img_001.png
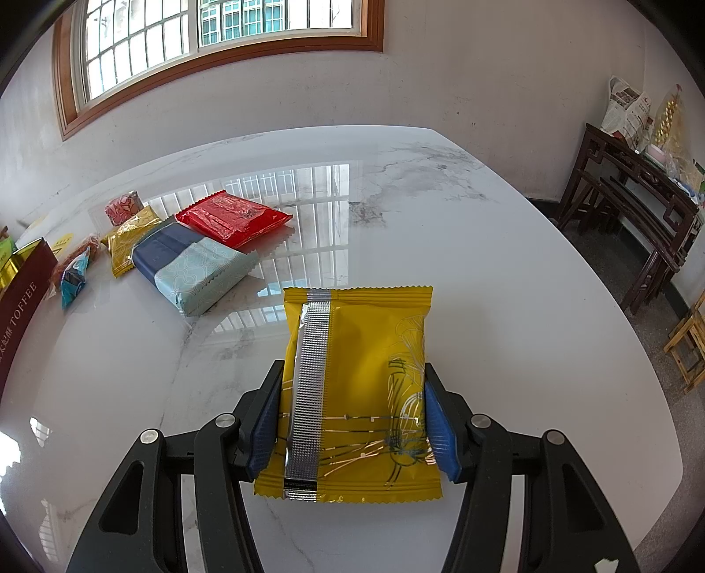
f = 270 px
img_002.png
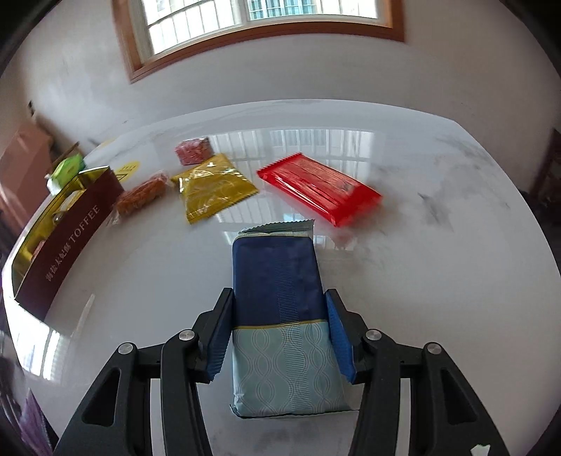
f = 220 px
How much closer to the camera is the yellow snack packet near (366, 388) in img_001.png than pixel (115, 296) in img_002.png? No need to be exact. 5 cm.
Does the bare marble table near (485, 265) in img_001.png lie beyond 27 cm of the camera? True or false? False.
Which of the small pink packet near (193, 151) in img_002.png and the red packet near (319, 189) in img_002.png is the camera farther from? The small pink packet.
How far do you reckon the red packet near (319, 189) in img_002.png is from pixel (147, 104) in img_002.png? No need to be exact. 140 cm.
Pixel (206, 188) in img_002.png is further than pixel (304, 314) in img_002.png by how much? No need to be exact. 10 cm.
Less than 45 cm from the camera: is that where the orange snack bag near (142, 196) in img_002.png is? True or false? True.
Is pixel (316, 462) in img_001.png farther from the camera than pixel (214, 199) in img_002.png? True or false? False.
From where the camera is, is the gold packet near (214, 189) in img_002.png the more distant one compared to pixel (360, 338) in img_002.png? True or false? True.
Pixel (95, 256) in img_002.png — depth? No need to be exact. 17 cm.
